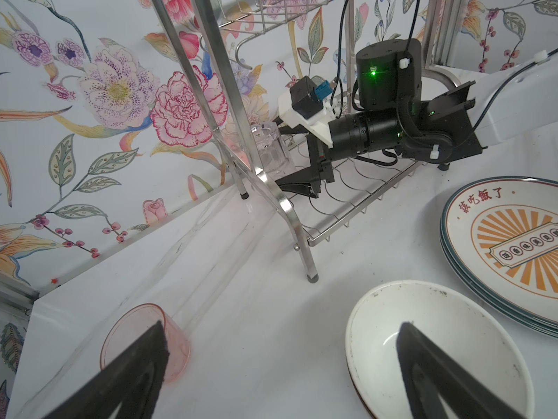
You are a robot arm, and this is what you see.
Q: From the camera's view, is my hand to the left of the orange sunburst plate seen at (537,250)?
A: Yes.
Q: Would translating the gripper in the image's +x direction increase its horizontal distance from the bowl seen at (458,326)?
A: No.
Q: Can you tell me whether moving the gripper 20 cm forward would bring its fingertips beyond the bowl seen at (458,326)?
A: Yes.
